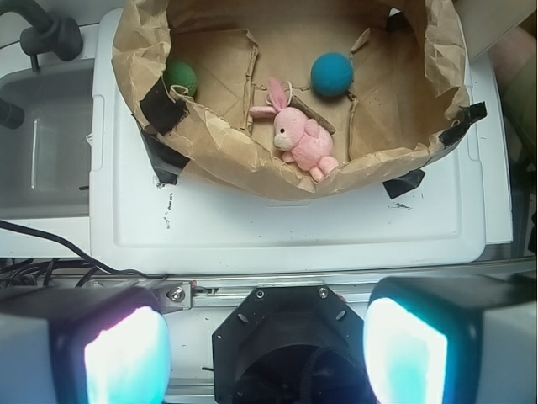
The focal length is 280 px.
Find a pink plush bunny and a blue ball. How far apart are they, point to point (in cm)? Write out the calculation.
Pink plush bunny: pixel (298, 134), depth ~ 25.1 cm
Blue ball: pixel (332, 74), depth ~ 25.9 cm
Gap in the image plane ~ 6.9 cm
Depth gap = 25.9 - 25.1 = 0.8 cm
Distance = sqrt(gap in the image plane**2 + depth gap**2) = sqrt(6.9**2 + 0.8**2) = 6.9 cm
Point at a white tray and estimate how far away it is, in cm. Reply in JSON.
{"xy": [295, 218], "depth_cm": 28.0}
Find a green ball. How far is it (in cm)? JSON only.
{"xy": [179, 77], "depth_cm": 25.5}
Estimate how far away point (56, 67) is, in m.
0.31
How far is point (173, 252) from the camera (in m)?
0.28
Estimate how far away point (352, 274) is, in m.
0.28
